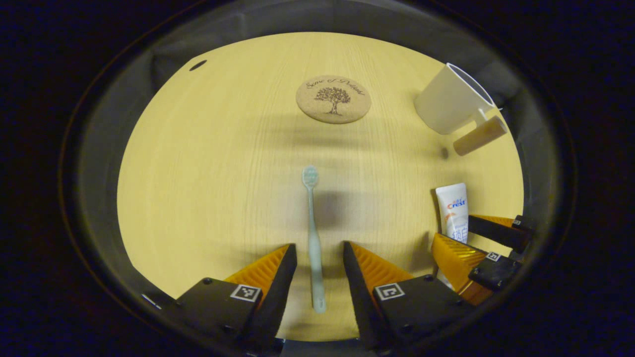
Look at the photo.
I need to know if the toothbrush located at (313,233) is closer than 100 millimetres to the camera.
no
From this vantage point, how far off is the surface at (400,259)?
about 141 millimetres
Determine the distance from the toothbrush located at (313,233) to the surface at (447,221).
about 156 millimetres
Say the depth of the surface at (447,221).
about 134 millimetres
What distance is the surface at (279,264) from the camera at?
about 104 millimetres
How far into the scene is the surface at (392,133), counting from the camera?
about 164 millimetres
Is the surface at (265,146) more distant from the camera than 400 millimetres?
no
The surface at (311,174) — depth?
about 154 millimetres
